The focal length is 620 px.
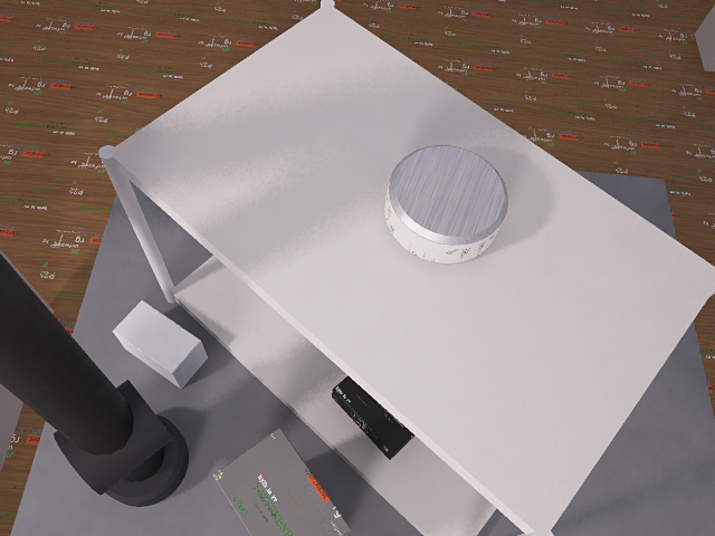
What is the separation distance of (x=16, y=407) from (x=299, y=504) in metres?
1.064

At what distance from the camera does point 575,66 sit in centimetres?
189.3

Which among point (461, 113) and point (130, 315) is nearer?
point (461, 113)

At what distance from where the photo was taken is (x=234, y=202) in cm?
45.5

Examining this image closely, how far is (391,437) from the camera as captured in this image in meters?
0.592

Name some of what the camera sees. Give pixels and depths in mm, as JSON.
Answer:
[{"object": "can", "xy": [445, 203], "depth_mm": 425}, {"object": "box", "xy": [161, 344], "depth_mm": 614}]

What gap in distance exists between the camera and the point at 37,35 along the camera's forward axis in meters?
1.796

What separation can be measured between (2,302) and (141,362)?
34.7cm

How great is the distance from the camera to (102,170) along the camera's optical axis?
158.8 cm

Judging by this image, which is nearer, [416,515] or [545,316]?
[545,316]

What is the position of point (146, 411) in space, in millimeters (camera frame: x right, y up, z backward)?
(-167, -114, -492)

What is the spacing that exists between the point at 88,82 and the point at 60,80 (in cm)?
7.6

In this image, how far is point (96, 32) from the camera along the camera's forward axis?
1817 millimetres

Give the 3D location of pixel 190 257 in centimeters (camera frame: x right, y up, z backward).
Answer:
(-19.4, 1.2, -72.0)

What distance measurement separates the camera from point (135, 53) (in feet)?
5.872

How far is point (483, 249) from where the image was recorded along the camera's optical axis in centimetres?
43.8

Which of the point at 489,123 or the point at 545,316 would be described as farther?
the point at 489,123

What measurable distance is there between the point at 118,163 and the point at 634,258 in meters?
0.391
